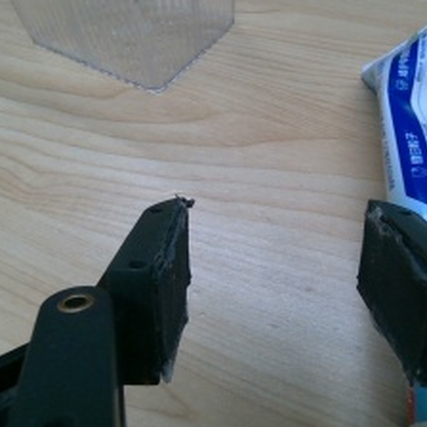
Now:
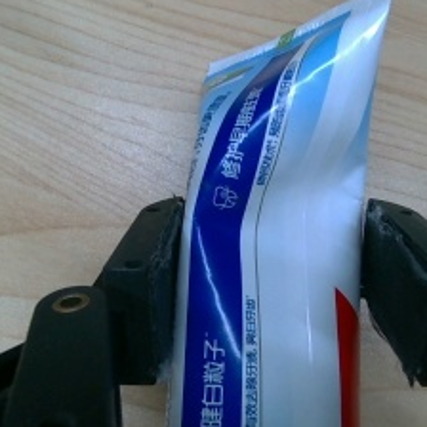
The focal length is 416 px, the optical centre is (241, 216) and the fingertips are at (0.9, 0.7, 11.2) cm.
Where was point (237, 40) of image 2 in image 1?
[375, 55]
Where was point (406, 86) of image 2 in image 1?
out of view
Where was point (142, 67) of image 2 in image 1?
[323, 69]
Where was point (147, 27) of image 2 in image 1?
[323, 52]
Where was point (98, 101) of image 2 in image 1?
[302, 85]
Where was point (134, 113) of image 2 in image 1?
[324, 89]
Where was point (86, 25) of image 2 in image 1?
[289, 53]
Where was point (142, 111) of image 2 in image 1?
[329, 88]
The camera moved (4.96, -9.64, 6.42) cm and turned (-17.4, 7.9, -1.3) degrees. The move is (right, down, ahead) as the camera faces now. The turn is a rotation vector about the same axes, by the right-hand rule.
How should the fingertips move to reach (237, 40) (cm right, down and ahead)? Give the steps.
Same point in image 1: (375, 55)
Lens distortion: small
With the camera's turn undone = (375, 55) rotated by (17.4, -7.9, 1.3) degrees = (338, -102)
Parallax in y = -102 - 40 = -142 px
Pixels from centre = -102 - 216 = -318 px
Depth = (focal length * move down - pixels from centre * move ahead) / parallax = (416 * (-9.64) - (-318) * 6.42) / (-142) = (-4010.24 - (-2041.56)) / (-142) = -1968.68 / (-142) = 13.9 cm
Right of the camera = (x - centre x) * depth / focal length = (237 - 241) * 13.9 / 416 = -0.1 cm
Down from the camera = (y - centre y) * depth / focal length = (40 - 216) * 13.9 / 416 = -5.9 cm
From the fingertips = (right, down, depth) - fingertips = (-0.1, -5.9, 13.9) - (0.9, 0.7, 11.2) = (-1.0, -6.6, 2.7) cm
Would closing now pinch that exact spot? no
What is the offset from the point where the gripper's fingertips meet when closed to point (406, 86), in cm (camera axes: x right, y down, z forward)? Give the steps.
Same point in image 1: out of view, so can't triangulate
Depth ~ 14.0 cm
Right of the camera = (x - centre x) * depth / focal length = (406 - 241) * 14.0 / 416 = 5.6 cm
Down from the camera = (y - centre y) * depth / focal length = (86 - 216) * 14.0 / 416 = -4.4 cm
From the fingertips = (right, down, depth) - fingertips = (5.6, -4.4, 14.0) - (0.9, 0.7, 11.2) = (4.7, -5.1, 2.8) cm
Would closing now pinch that exact spot? no
